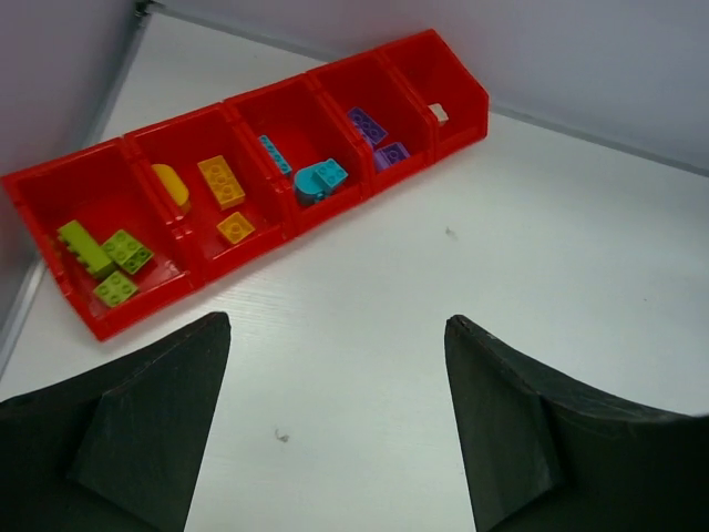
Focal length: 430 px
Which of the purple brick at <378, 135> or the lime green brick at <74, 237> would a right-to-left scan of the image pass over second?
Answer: The lime green brick.
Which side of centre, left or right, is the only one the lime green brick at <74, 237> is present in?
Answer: Left.
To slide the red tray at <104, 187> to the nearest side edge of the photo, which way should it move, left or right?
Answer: Left.
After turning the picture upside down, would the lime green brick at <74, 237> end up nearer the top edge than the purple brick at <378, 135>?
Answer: Yes.
